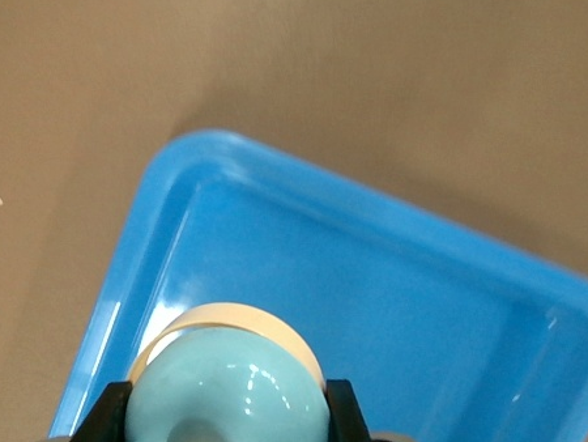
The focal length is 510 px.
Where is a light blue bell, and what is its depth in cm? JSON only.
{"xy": [247, 406], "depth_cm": 12.1}
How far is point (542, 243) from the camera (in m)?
0.280
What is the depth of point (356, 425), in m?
0.126
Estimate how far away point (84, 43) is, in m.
0.257
